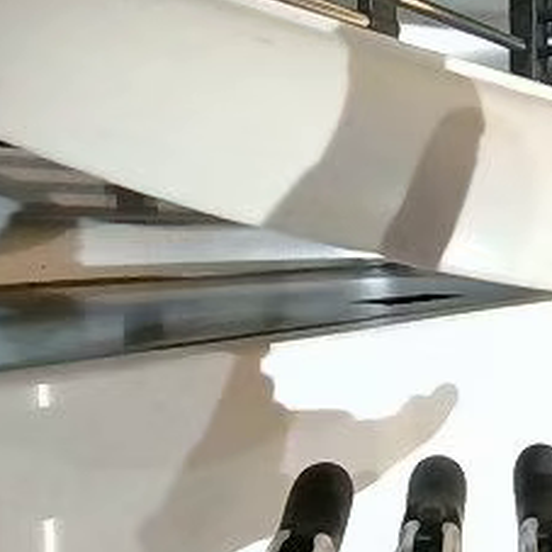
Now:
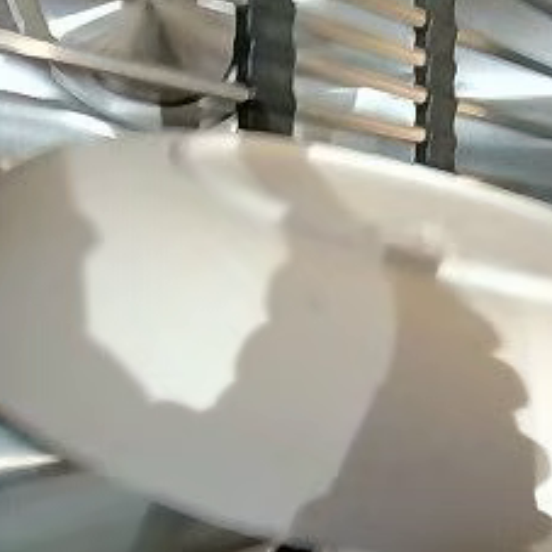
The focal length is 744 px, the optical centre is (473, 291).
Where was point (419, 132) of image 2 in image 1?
[362, 17]
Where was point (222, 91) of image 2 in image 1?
out of view
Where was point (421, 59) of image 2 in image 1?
out of view
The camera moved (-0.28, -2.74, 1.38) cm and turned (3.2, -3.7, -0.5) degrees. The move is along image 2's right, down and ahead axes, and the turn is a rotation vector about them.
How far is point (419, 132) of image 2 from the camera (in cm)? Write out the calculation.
In image 1: (362, 17)
Lens distortion: small
Without the rotation = (362, 17) rotated by (-3.2, 3.7, 0.5) degrees = (414, 64)
Disparity in y = 64 − 132 = -68 px
Pixels from centre = 64 − 291 = -227 px
Depth = (focal length × move down − pixels from centre × move ahead) ÷ disparity = (744 × (-2.74) − (-227) × 1.38) ÷ (-68) = (-2038.56 − (-313.26)) ÷ (-68) = -1725.3 ÷ (-68) = 25.4 cm
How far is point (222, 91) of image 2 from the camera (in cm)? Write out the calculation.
In image 1: out of view, so can't triangulate
Estimated depth ≈ 20.2 cm
